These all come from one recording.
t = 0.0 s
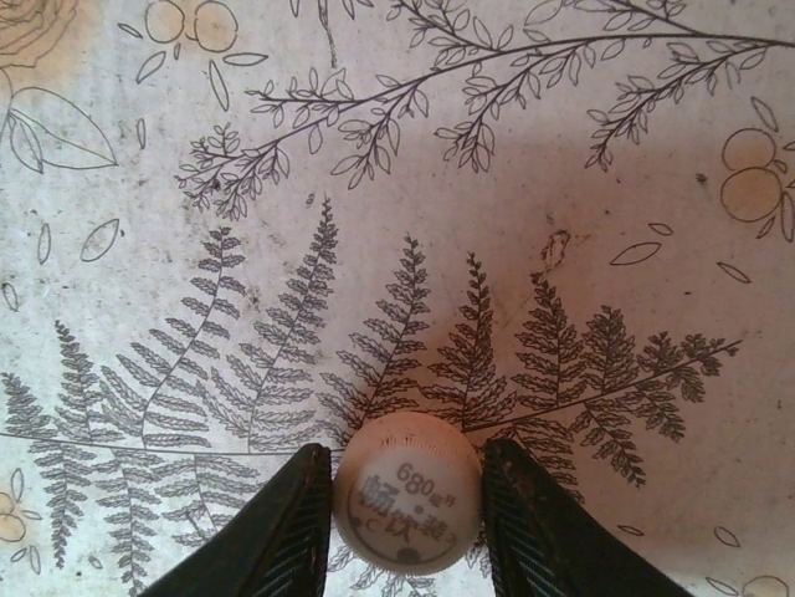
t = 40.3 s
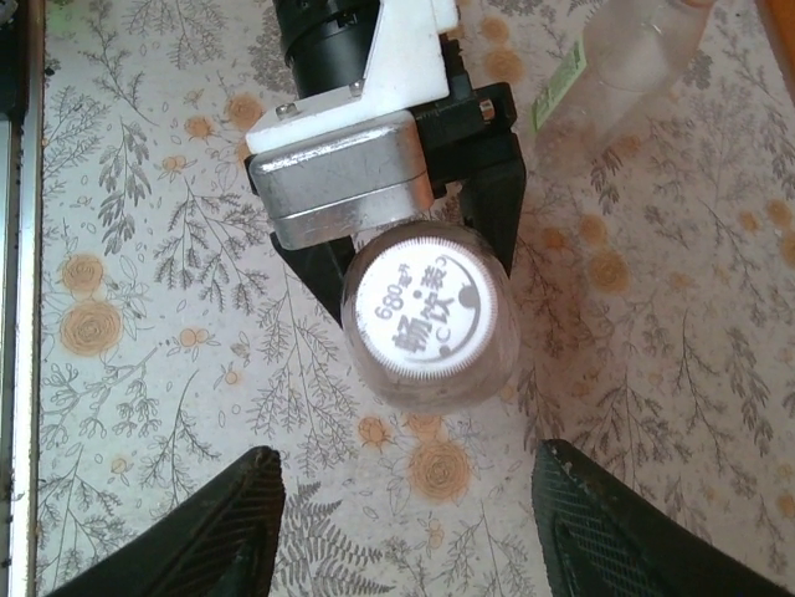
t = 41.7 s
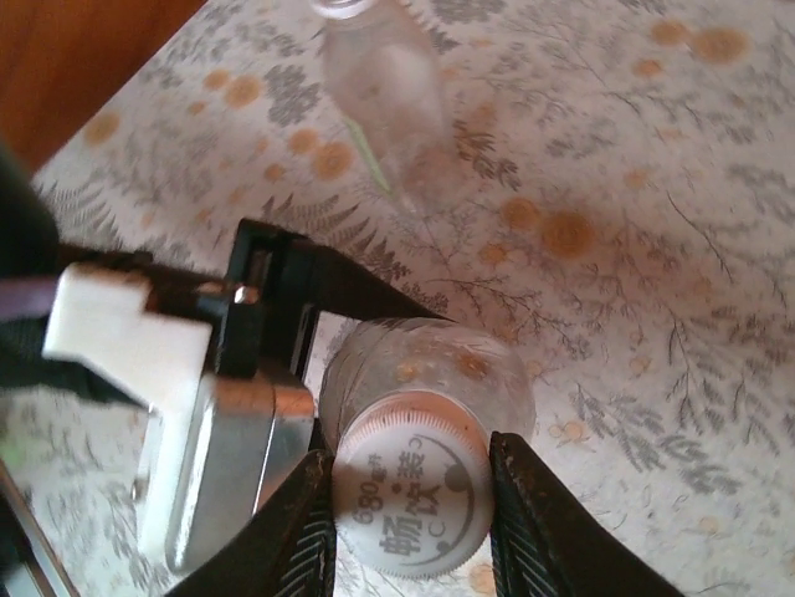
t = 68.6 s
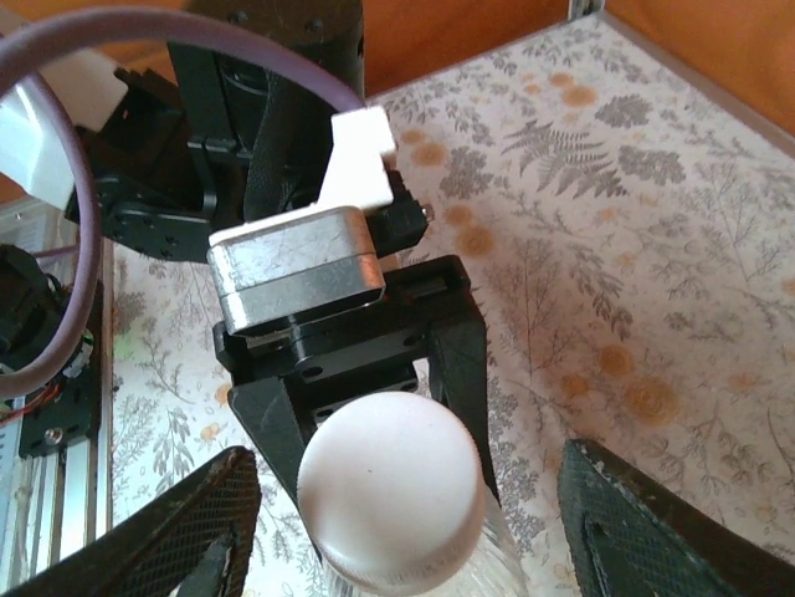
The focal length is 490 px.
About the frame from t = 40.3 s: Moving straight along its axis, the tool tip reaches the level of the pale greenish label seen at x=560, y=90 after 31 cm.
